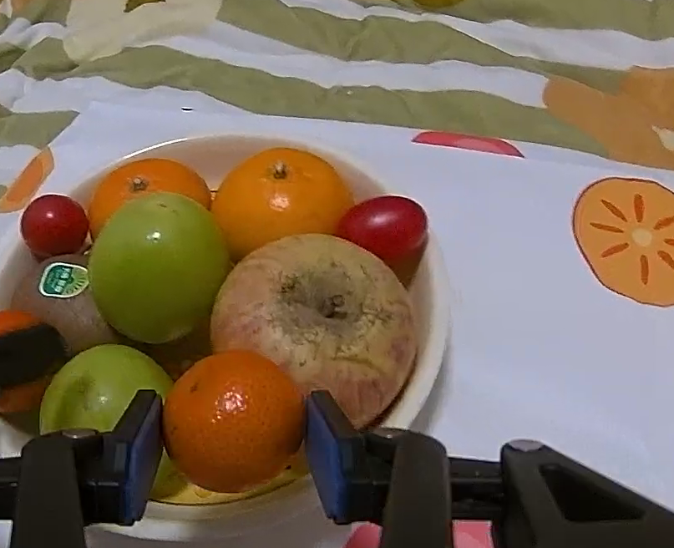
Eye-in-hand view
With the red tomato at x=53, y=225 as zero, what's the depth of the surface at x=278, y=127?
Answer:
About 0.119 m.
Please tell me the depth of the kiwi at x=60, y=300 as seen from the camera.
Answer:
About 0.229 m.
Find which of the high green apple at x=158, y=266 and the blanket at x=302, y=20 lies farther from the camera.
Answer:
The blanket.
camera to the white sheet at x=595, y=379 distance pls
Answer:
About 0.249 m.
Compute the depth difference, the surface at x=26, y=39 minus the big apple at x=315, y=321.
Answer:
About 0.583 m.
